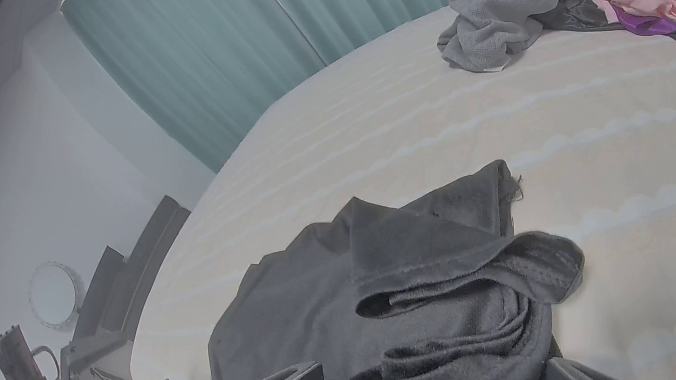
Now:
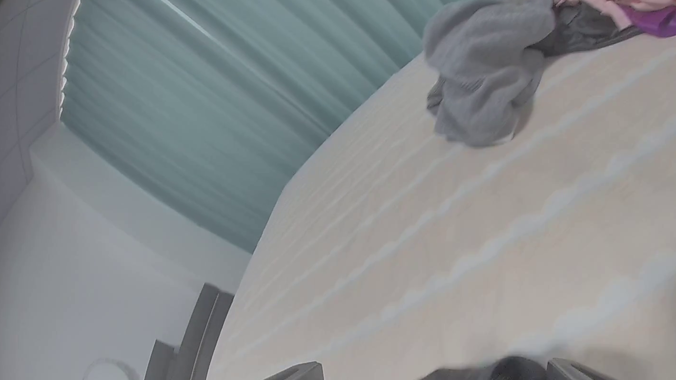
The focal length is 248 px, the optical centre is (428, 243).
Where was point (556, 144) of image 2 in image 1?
[532, 75]
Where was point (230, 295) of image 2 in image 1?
[187, 210]
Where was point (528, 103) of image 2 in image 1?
[520, 53]
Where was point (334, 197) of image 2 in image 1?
[332, 105]
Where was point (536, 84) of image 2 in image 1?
[530, 43]
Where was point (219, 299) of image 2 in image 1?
[175, 213]
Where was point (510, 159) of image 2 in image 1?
[497, 79]
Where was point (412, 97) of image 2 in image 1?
[422, 39]
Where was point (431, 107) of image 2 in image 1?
[441, 45]
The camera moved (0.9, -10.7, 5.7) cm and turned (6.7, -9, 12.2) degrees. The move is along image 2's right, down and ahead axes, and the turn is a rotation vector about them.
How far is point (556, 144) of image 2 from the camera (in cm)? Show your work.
Same point in image 1: (532, 75)
Lens distortion: too large to triangulate
Depth ≈ 18.7 cm
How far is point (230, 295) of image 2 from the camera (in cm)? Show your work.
Same point in image 1: (187, 210)
Lens distortion: too large to triangulate
Depth ≈ 188.3 cm
